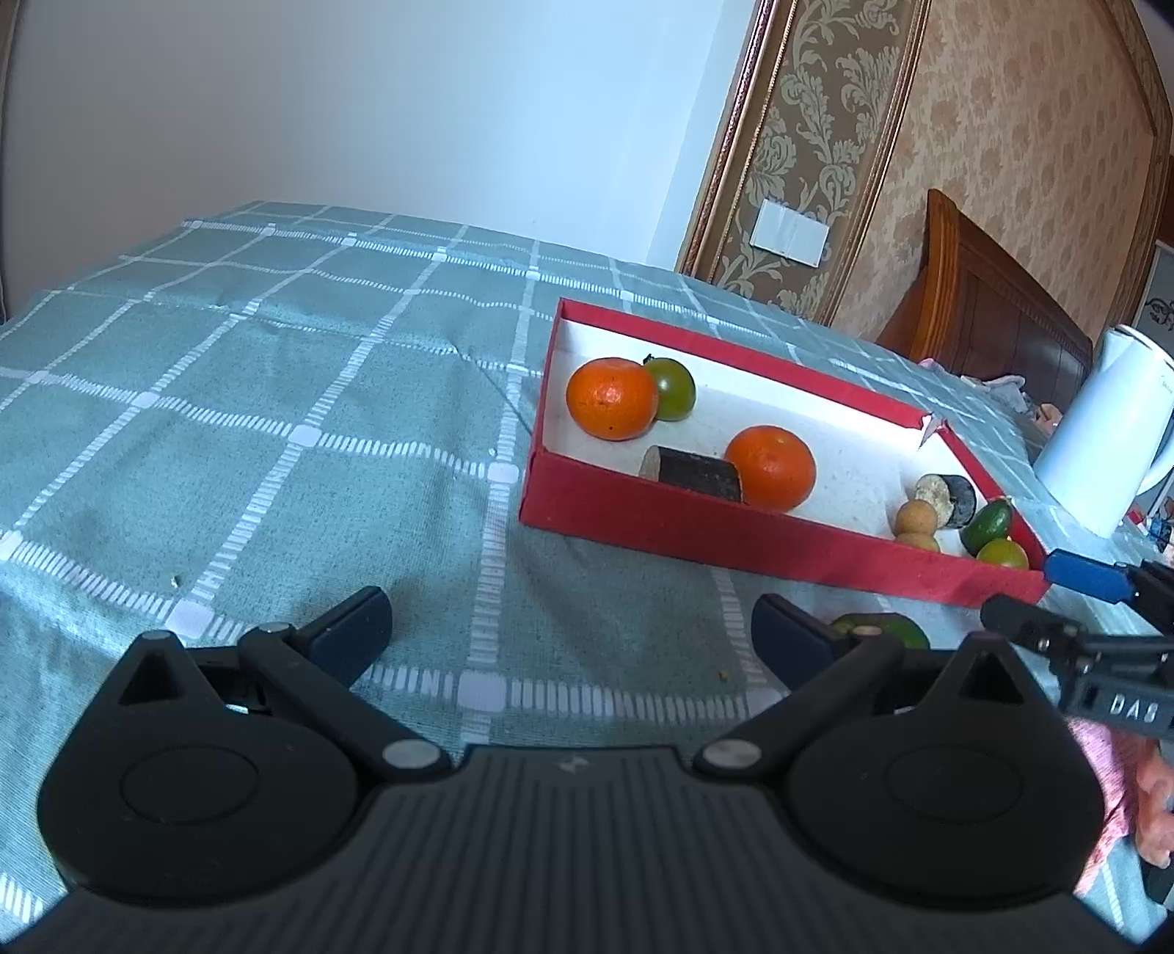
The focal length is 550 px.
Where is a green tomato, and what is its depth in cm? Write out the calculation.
Position in the image: (674, 382)
Edge pixels: (665, 357), (680, 420)
Size in the image = sqrt((680 - 665)^2 + (420 - 357)^2) = 65 px
Actual size ≈ 3.5 cm
Depth = focal length * actual size / size in the image = 550 * 3.5 / 65 = 29.6 cm
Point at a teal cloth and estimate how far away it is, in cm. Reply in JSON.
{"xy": [283, 409], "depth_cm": 22.6}
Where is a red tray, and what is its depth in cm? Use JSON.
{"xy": [585, 488], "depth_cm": 19.2}
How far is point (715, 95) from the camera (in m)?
0.74
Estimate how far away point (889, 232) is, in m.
1.02
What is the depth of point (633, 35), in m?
0.69
